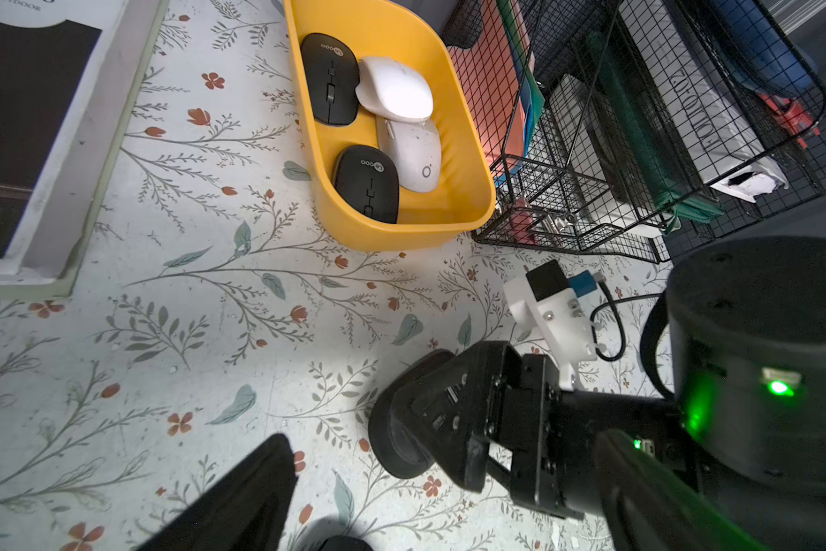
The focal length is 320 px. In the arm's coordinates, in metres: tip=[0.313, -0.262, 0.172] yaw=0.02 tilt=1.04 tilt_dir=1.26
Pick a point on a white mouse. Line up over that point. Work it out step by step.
White mouse: at (393, 92)
Going straight down, the gripper lands at: (330, 447)
Error right in the image ≈ -0.002 m
Error up in the image ≈ 0.261 m
Image right, in the arm's axes = (cos(yaw), sin(yaw)) = (cos(0.02), sin(0.02)) = (1.000, 0.020)
Image up, in the arm's axes = (-sin(yaw), cos(yaw)) = (-0.020, 1.000)
Move = error right · image right + error up · image up = -0.002 · (1.000, 0.020) + 0.261 · (-0.020, 1.000) = (-0.007, 0.261) m
Goal = tip + move = (0.313, -0.262) + (-0.007, 0.261) = (0.306, -0.001) m
Length of the move = √((-0.007)² + 0.261²) = 0.261 m
Already lined up (within 0.02 m)? 0.261 ≥ 0.02, so no
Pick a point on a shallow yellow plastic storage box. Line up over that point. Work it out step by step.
Shallow yellow plastic storage box: at (378, 27)
Going straight down, the gripper lands at: (330, 447)
Error right in the image ≈ -0.022 m (as if seen from straight overhead; perspective puts the point's pixel right of the landing spot)
Error up in the image ≈ 0.367 m
Image right, in the arm's axes = (cos(yaw), sin(yaw)) = (cos(0.02), sin(0.02)) = (1.000, 0.020)
Image up, in the arm's axes = (-sin(yaw), cos(yaw)) = (-0.020, 1.000)
Move = error right · image right + error up · image up = -0.022 · (1.000, 0.020) + 0.367 · (-0.020, 1.000) = (-0.029, 0.367) m
Goal = tip + move = (0.313, -0.262) + (-0.029, 0.367) = (0.284, 0.105) m
Length of the move = √((-0.029)² + 0.367²) = 0.368 m
Already lined up (within 0.02 m)? 0.368 ≥ 0.02, so no
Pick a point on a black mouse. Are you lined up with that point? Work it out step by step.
Black mouse: at (328, 59)
Going straight down, the gripper lands at: (330, 447)
Error right in the image ≈ -0.060 m
Error up in the image ≈ 0.300 m
Image right, in the arm's axes = (cos(yaw), sin(yaw)) = (cos(0.02), sin(0.02)) = (1.000, 0.020)
Image up, in the arm's axes = (-sin(yaw), cos(yaw)) = (-0.020, 1.000)
Move = error right · image right + error up · image up = -0.060 · (1.000, 0.020) + 0.300 · (-0.020, 1.000) = (-0.066, 0.299) m
Goal = tip + move = (0.313, -0.262) + (-0.066, 0.299) = (0.247, 0.037) m
Length of the move = √((-0.066)² + 0.299²) = 0.306 m
Lined up (within 0.02 m)? 0.306 ≥ 0.02, so no
